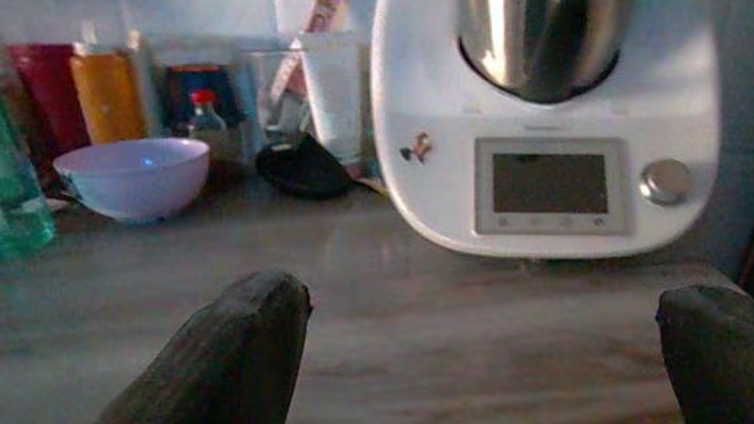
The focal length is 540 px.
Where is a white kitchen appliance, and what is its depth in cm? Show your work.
Location: (532, 139)
Opposite edges: (373, 104), (718, 104)
Apparent size = 718 - 373 = 345 px
Actual size ≈ 27.8 cm
Distance = focal length * actual size / apparent size = 540 * 27.8 / 345 = 43.5 cm
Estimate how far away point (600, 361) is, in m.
0.313
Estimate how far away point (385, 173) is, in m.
0.427
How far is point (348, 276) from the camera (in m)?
0.414
